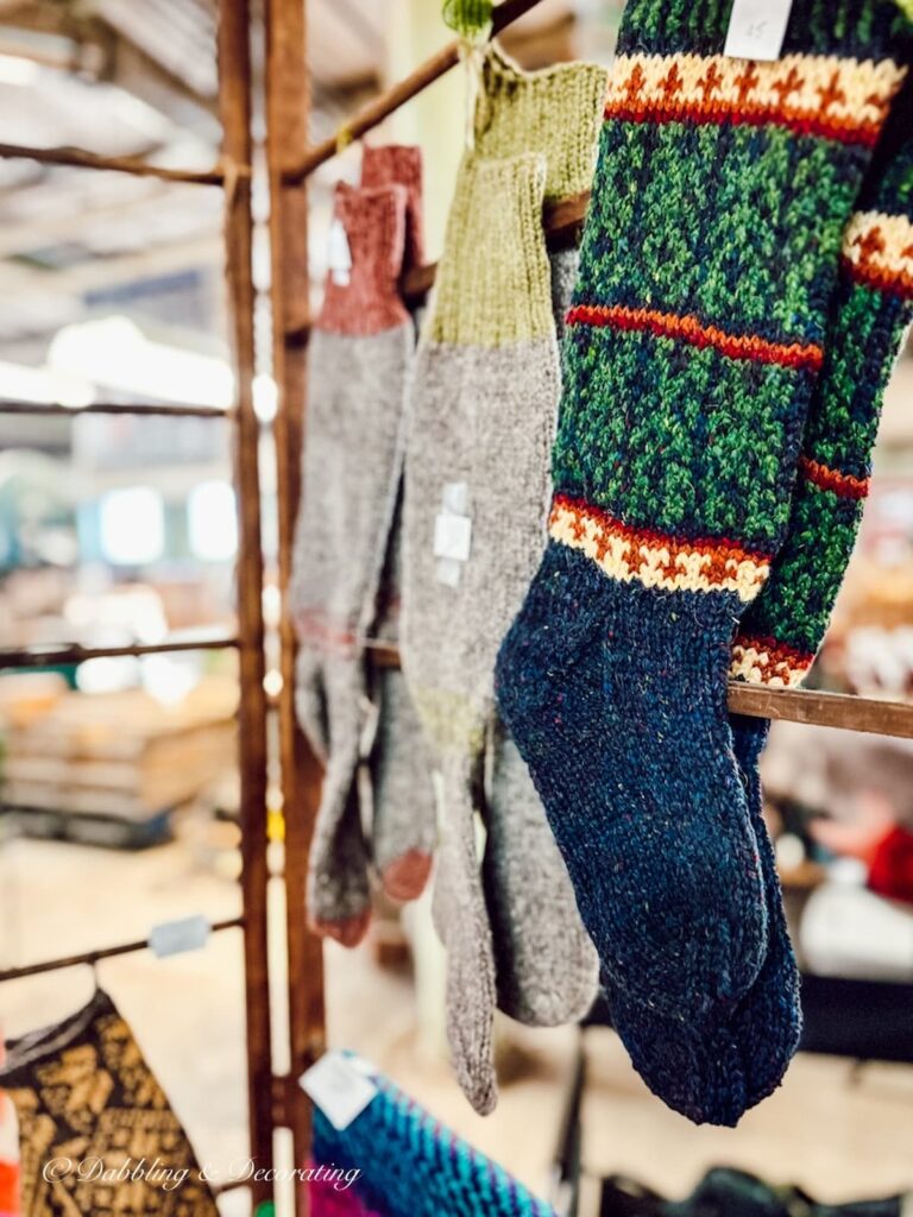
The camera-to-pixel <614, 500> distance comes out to 18.0 inches.
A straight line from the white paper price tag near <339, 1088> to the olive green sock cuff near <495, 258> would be 17.4 inches long.
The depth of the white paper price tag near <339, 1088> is 25.1 inches.
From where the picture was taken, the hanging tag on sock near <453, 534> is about 22.5 inches away.
